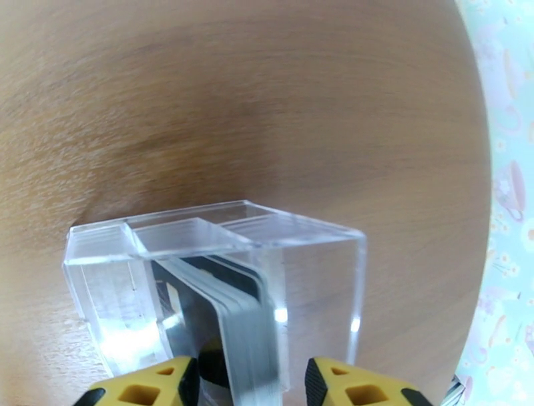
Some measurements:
According to the wrist camera, the credit cards @ [239, 314] sits relative to the claw's center line at 2.6 centimetres up.
Centering the tool tip on the credit cards @ [239, 314] calls for a sideways translation of 0.8 centimetres left.
